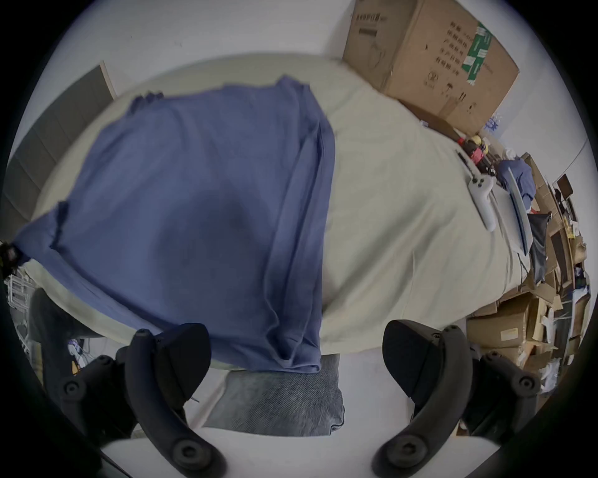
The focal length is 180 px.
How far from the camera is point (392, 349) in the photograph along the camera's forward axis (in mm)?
76

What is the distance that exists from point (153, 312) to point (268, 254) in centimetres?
13.1

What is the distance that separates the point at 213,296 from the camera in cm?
13.8

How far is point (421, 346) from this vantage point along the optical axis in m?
0.06

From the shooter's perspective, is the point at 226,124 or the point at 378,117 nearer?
the point at 226,124

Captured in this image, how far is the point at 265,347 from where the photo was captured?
125mm

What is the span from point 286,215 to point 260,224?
0.091 feet

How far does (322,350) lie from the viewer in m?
0.14

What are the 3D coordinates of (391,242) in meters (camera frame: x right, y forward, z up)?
(0.102, 0.178, -0.003)

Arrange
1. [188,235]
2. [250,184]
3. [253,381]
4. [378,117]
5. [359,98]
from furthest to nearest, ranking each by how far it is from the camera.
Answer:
[359,98] > [378,117] > [250,184] > [188,235] > [253,381]

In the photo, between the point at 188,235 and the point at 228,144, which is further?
the point at 228,144

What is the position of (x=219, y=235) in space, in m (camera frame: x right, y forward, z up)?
(-0.078, 0.161, 0.004)

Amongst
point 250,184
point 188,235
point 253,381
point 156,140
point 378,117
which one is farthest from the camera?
point 378,117

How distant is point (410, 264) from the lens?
0.561 feet

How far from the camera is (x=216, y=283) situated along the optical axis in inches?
5.66

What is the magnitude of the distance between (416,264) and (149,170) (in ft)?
1.23

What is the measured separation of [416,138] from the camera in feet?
0.94

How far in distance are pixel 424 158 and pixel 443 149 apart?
0.437ft

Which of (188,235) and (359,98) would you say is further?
(359,98)

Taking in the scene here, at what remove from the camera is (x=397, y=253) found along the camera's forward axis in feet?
0.57

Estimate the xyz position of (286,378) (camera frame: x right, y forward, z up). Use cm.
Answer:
(-1.0, 11.5, -11.3)

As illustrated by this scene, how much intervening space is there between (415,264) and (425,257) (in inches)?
0.79

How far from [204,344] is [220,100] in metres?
0.41
